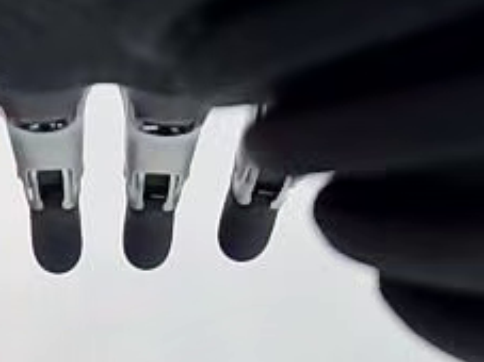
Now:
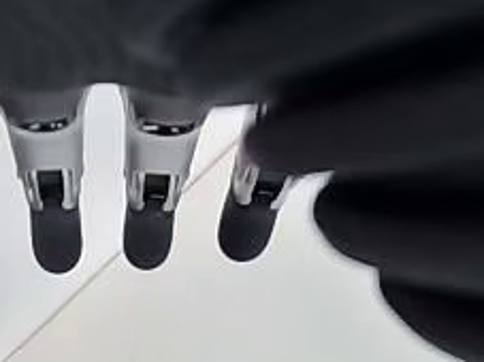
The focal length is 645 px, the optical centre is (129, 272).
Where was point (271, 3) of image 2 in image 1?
on the gripper
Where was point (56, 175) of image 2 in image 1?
on the gripper
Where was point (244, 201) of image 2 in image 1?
on the gripper
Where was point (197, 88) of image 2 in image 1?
on the gripper
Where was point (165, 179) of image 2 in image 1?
on the gripper
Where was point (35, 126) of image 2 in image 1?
on the gripper
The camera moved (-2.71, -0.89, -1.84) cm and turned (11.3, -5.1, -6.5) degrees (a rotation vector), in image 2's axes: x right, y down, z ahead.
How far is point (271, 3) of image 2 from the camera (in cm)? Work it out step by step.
Match in image 1: it moves with the camera, so can't triangulate
Depth ≈ 5.7 cm
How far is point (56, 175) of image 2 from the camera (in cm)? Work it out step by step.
Match in image 1: it moves with the camera, so can't triangulate
Depth ≈ 15.7 cm
